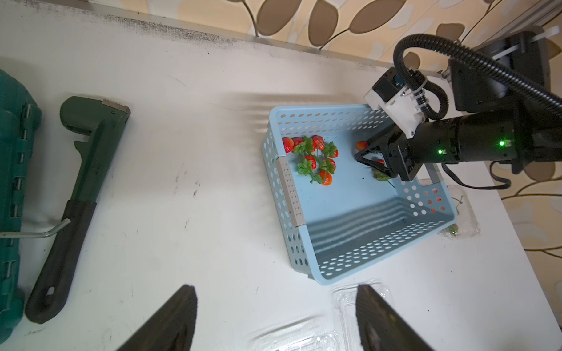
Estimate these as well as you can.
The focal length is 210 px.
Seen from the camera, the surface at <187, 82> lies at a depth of 325 millimetres.
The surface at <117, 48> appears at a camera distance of 298 millimetres.
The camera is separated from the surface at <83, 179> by 222 millimetres.
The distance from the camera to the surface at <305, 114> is 301 millimetres.
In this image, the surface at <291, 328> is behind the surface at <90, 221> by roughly 51 millimetres.
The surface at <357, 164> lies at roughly 405 millimetres from the camera.
